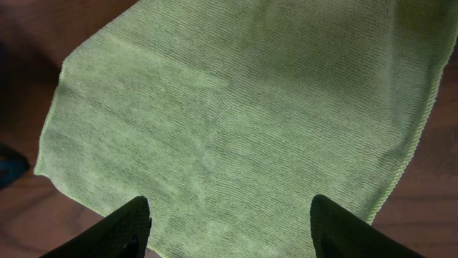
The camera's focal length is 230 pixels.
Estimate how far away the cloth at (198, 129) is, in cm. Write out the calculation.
True size ≈ 33.2 cm
Endpoints: (44, 129), (421, 129)
Size in the image = 421 - 44 = 377 px
Distance from the camera = focal length · true size / size in the image = 230 · 33.2 / 377 = 20.3 cm
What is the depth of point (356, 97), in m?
0.176
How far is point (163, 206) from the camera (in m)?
0.214
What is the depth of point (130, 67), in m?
0.207
